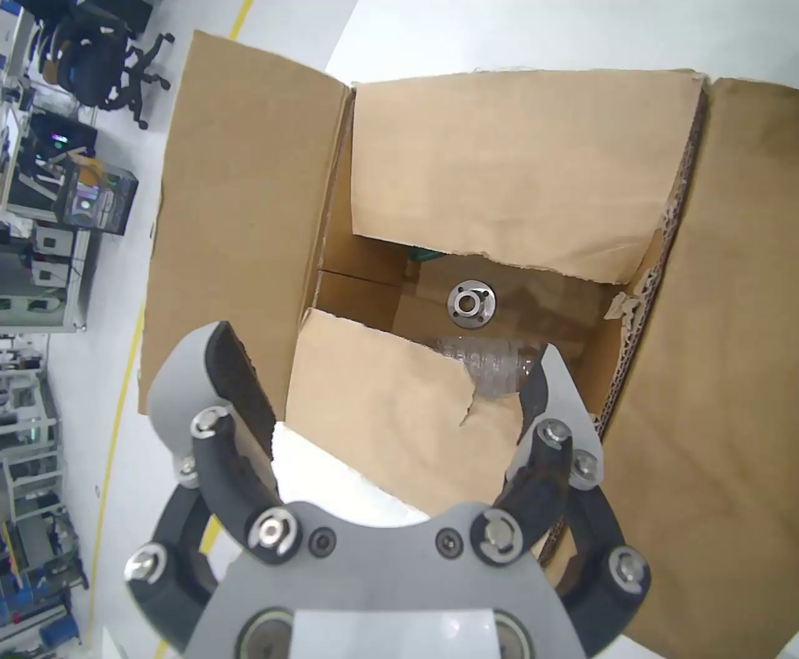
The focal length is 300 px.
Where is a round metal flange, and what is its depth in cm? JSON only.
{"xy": [472, 303], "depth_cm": 35.3}
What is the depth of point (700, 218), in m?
0.134
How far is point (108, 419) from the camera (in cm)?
248.8
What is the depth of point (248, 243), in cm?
24.8
